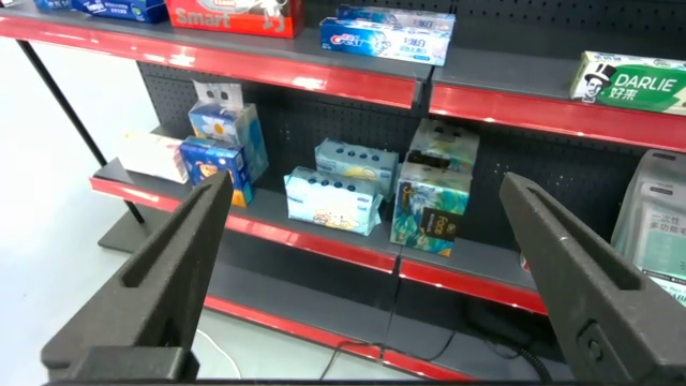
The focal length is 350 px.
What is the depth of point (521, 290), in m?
0.707
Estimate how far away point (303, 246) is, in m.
0.809
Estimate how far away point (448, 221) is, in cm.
69.0
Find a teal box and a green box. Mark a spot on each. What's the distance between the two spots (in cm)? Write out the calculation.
Teal box: pixel (432, 196), depth ≈ 66.1 cm
Green box: pixel (620, 80), depth ≈ 41.8 cm
Offset in the image plane ≈ 21.5 cm
Depth offset = 66.1 - 41.8 = 24.3 cm
Total distance = √(offset in the image plane² + depth offset²) = √(21.5² + 24.3²) = 32.4 cm
